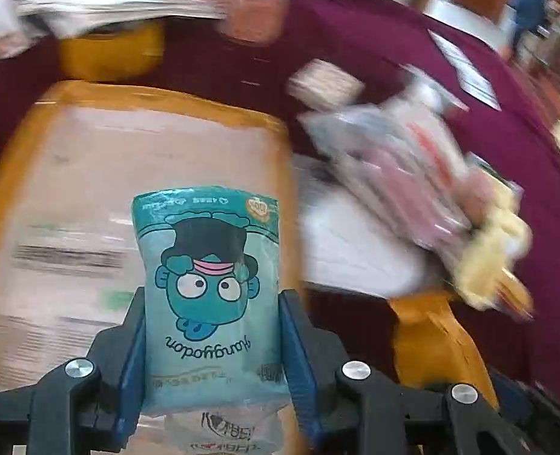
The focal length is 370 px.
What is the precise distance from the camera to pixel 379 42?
0.55 m

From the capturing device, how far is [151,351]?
0.304ft

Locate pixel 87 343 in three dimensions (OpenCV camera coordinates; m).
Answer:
(-0.104, 0.067, 0.180)

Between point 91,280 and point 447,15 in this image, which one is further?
point 447,15

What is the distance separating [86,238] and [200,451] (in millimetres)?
168

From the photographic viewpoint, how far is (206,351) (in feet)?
0.31

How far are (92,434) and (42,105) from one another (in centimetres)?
24.8

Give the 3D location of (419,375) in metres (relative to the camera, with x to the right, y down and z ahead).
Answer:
(0.058, 0.059, 0.134)

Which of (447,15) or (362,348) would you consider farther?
(447,15)

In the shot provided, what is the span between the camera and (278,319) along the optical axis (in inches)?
4.28

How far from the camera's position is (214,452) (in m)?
0.10

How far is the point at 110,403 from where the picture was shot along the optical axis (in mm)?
68

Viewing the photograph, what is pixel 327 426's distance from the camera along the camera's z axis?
70mm

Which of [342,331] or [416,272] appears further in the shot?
[416,272]

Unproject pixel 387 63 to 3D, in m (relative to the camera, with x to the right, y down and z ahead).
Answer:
(0.172, -0.242, 0.511)

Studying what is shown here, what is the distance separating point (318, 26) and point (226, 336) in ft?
1.80

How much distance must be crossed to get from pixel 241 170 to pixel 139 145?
0.09 metres

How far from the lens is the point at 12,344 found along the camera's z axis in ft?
0.53

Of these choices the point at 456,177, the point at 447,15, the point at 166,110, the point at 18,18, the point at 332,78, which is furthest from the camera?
the point at 447,15

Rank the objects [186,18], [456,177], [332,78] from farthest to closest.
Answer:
[186,18]
[332,78]
[456,177]

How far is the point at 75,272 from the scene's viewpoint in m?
0.20

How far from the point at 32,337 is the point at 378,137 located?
0.34 metres

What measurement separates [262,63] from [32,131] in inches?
11.16
